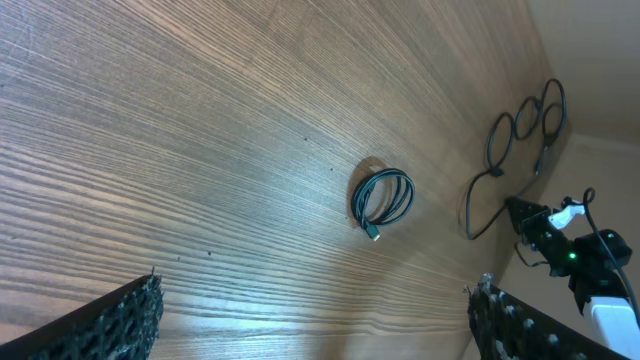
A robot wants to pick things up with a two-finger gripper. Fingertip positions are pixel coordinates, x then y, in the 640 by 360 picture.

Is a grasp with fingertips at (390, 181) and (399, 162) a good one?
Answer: Yes

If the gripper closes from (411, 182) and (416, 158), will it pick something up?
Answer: No

